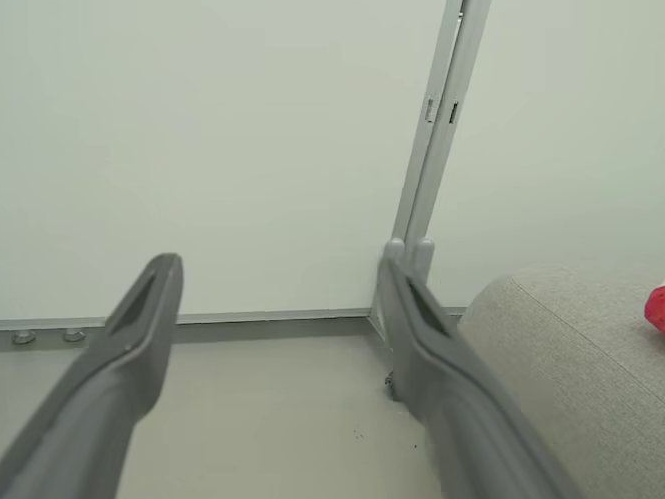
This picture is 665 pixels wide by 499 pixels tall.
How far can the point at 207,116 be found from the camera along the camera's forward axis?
737 mm

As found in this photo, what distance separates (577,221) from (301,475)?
0.79 meters

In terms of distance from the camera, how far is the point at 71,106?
2.153 feet

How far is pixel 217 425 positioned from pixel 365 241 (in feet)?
1.40

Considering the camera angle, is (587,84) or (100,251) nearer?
(100,251)

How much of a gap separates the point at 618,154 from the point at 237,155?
0.79 m

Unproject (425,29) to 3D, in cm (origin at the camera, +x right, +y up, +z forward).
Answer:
(15.0, 35.7, 80.5)

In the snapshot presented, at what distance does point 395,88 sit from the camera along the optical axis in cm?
83.2

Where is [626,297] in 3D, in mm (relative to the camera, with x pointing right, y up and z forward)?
(336, -55, 603)

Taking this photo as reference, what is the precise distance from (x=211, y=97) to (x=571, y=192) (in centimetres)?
76.2

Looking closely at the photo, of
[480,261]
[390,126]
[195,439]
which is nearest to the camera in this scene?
[195,439]

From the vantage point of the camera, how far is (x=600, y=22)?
913mm

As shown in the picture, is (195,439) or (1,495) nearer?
(1,495)

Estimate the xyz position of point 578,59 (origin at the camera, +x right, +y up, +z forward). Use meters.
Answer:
(0.443, 0.345, 0.931)

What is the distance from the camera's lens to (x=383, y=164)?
0.89 meters

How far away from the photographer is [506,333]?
24.81 inches

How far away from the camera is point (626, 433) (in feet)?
1.57

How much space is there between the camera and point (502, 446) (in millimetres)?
71

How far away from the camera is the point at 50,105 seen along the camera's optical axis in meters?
0.65

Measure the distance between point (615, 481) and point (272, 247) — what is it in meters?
0.59

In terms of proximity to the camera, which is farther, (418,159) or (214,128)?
(418,159)

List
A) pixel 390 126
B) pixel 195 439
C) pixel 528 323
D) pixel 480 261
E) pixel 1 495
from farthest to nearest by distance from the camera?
1. pixel 480 261
2. pixel 390 126
3. pixel 195 439
4. pixel 528 323
5. pixel 1 495
